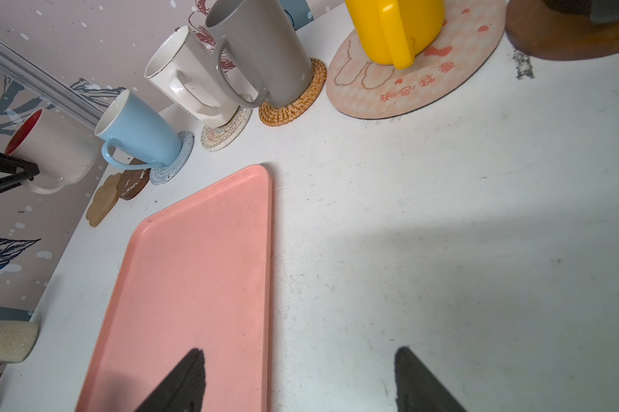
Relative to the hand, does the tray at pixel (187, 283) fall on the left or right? left
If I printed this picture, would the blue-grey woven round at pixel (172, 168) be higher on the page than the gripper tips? yes
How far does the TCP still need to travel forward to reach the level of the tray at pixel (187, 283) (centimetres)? 17.9 cm
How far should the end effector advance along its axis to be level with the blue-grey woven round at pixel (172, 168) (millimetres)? 376 mm
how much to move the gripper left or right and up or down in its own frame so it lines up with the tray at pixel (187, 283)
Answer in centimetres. left by 12.7 cm, down by 12.4 cm
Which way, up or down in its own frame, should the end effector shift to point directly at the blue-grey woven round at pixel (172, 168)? down
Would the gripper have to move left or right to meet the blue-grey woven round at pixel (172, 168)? left
